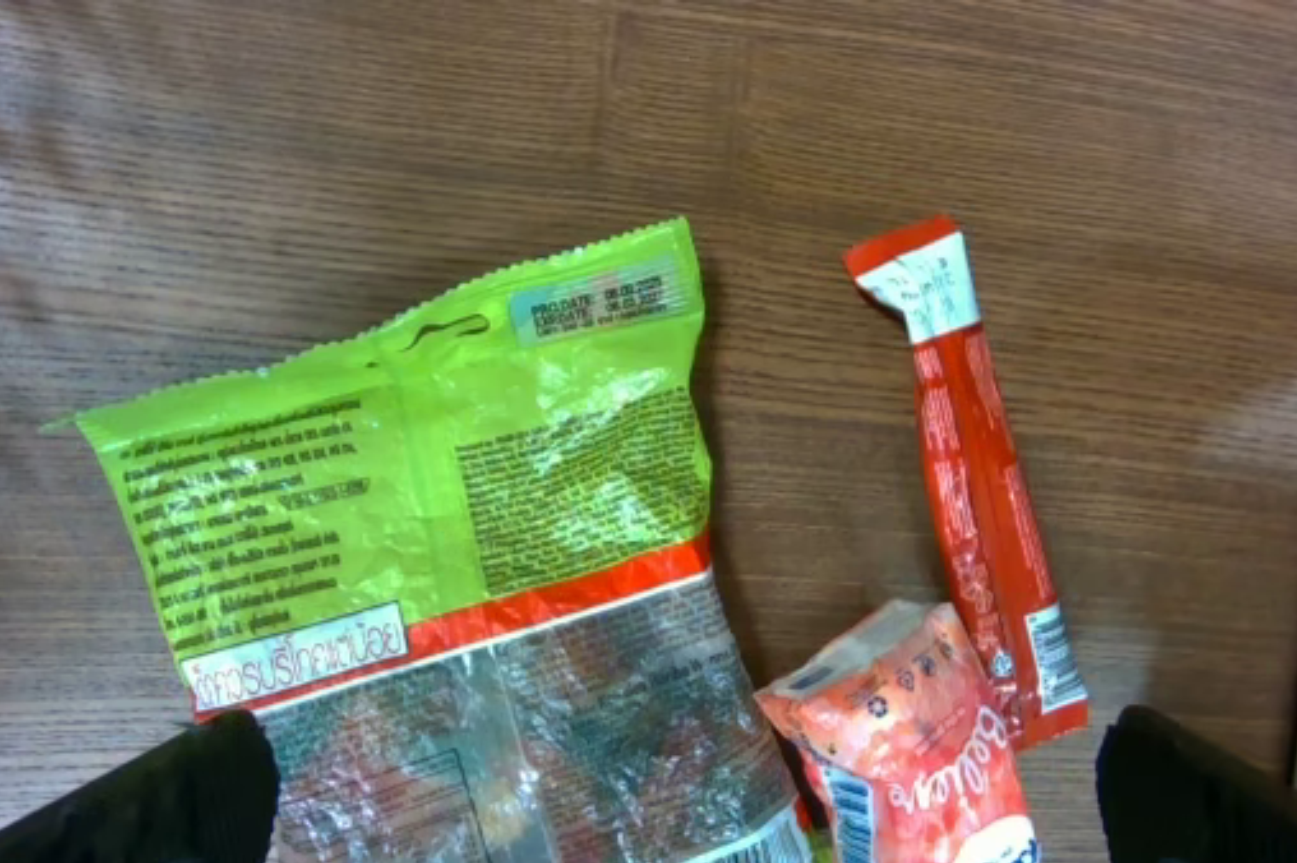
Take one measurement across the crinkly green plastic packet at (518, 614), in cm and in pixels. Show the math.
Actual size ≈ 11.8 cm
Edge pixels: (195, 710), (707, 559)
Size in the image = √((707 - 195)² + (710 - 559)²) = 534 px
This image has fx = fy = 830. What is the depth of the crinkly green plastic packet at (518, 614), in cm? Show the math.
Distance from the camera = focal length × actual size / size in the image = 830 × 11.8 / 534 = 18.3 cm
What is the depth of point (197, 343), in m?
0.205
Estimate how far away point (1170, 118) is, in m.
0.251
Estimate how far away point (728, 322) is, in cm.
22.7
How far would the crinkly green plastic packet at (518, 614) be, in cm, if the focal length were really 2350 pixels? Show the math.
Distance from the camera = focal length × actual size / size in the image = 2350 × 11.8 / 534 = 51.9 cm
